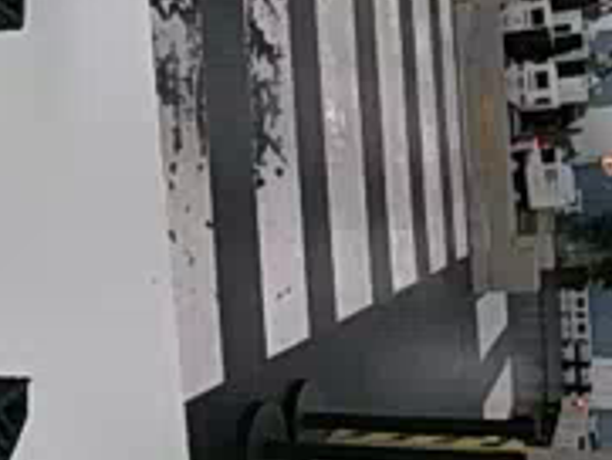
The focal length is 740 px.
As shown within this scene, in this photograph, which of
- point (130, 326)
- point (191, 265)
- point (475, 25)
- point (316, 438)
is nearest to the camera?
point (130, 326)

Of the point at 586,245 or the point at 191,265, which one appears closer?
the point at 191,265

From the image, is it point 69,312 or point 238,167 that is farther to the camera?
point 238,167

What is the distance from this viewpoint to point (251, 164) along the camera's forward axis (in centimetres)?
261.5

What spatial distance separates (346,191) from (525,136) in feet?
20.42

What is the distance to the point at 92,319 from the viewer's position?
2.073 ft

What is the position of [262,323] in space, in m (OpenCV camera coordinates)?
(-0.160, 0.329, 2.637)

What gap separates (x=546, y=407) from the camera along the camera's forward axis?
11.91 m

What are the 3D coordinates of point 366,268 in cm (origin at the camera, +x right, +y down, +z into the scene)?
(30.5, 19.5, 377.4)

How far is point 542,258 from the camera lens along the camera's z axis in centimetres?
809.6

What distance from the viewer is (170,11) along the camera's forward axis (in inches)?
84.91

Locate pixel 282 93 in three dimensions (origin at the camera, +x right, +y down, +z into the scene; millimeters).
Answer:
(-97, -546, 2897)

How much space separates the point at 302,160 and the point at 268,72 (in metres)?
0.43

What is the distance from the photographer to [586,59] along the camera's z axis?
948.1cm

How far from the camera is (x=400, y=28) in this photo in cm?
466.2

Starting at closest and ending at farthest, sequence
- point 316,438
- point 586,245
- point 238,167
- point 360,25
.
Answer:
point 238,167, point 316,438, point 360,25, point 586,245

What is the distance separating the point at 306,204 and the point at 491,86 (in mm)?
4617

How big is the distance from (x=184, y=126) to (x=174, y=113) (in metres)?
0.07

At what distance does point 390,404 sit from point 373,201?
110.4 cm

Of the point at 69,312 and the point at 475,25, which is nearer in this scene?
the point at 69,312

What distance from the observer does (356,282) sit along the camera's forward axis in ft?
11.85

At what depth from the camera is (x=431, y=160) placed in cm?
529.2

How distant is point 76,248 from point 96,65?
16.8 cm
